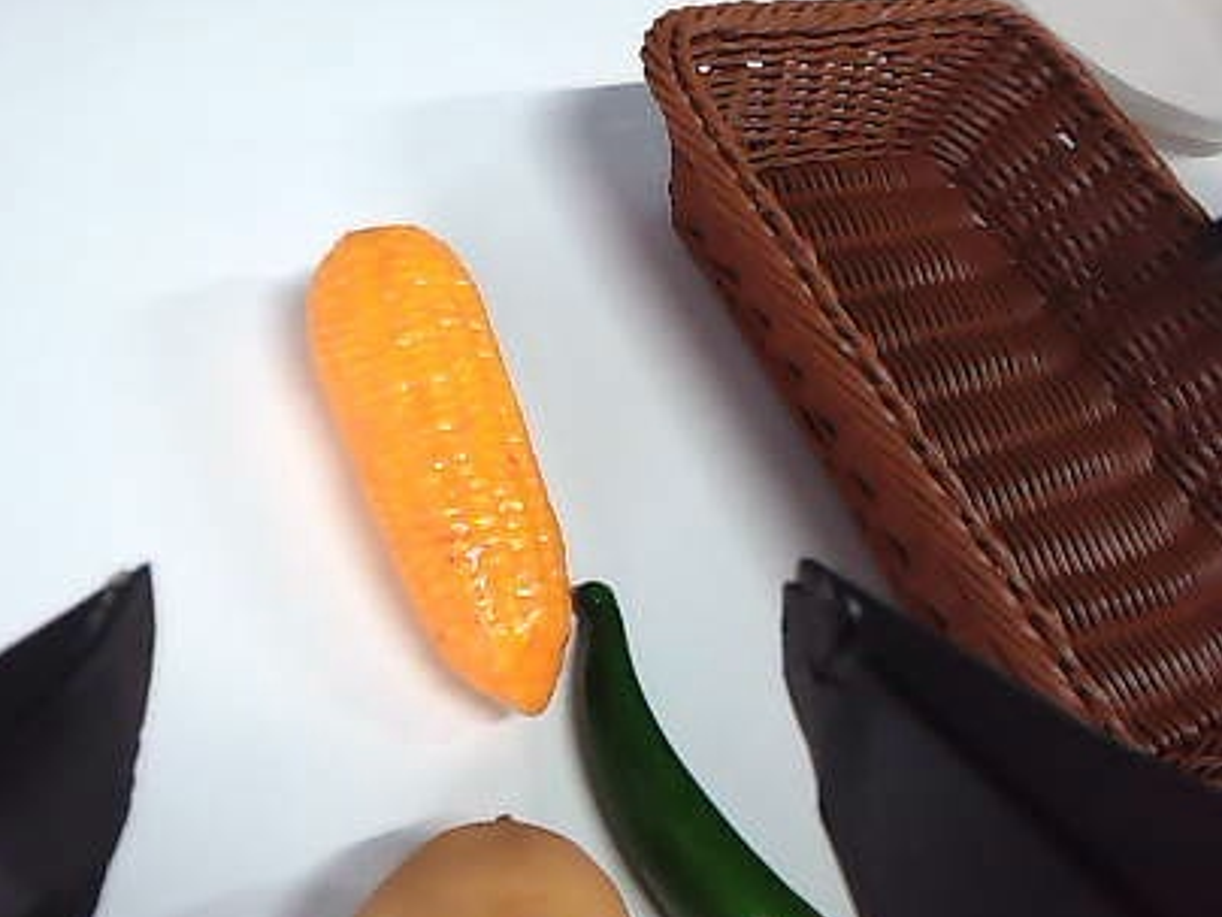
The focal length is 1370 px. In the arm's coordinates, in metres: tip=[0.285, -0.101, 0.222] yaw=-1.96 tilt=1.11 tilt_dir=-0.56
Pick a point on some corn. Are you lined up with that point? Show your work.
Corn: at (443, 464)
Spot straight below the gripper: below the image
Error right in the image ≈ 0.042 m
Error up in the image ≈ 0.132 m
Image right, in the arm's axes = (cos(yaw), sin(yaw)) = (cos(-1.96), sin(-1.96)) = (-0.379, -0.925)
Image up, in the arm's axes = (-sin(yaw), cos(yaw)) = (0.925, -0.379)
Move = error right × image right + error up × image up = 0.042 × (-0.379, -0.925) + 0.132 × (0.925, -0.379) = (0.106, -0.089) m
Target = tip + move = (0.285, -0.101) + (0.106, -0.089) = (0.391, -0.190) m
Distance to move = √(0.106² + (-0.089)²) = 0.138 m
Lined up (within 0.02 m)? 0.138 ≥ 0.02, so no
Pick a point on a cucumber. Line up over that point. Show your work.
Cucumber: at (709, 861)
Spot straight below the gripper: below the image
Error right in the image ≈ 0.114 m
Error up in the image ≈ 0.051 m
Image right, in the arm's axes = (cos(yaw), sin(yaw)) = (cos(-1.96), sin(-1.96)) = (-0.379, -0.925)
Image up, in the arm's axes = (-sin(yaw), cos(yaw)) = (0.925, -0.379)
Move = error right × image right + error up × image up = 0.114 × (-0.379, -0.925) + 0.051 × (0.925, -0.379) = (0.004, -0.125) m
Target = tip + move = (0.285, -0.101) + (0.004, -0.125) = (0.289, -0.226) m
Distance to move = √(0.004² + (-0.125)²) = 0.125 m
Lined up already (within 0.02 m)? 0.125 ≥ 0.02, so no
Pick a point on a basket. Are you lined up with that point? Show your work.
Basket: at (1026, 367)
Spot straight below the gripper: below the image
Error right in the image ≈ 0.254 m
Error up in the image ≈ 0.233 m
Image right, in the arm's axes = (cos(yaw), sin(yaw)) = (cos(-1.96), sin(-1.96)) = (-0.379, -0.925)
Image up, in the arm's axes = (-sin(yaw), cos(yaw)) = (0.925, -0.379)
Move = error right × image right + error up × image up = 0.254 × (-0.379, -0.925) + 0.233 × (0.925, -0.379) = (0.119, -0.323) m
Target = tip + move = (0.285, -0.101) + (0.119, -0.323) = (0.404, -0.424) m
Distance to move = √(0.119² + (-0.323)²) = 0.344 m
Lined up (within 0.02 m)? 0.344 ≥ 0.02, so no
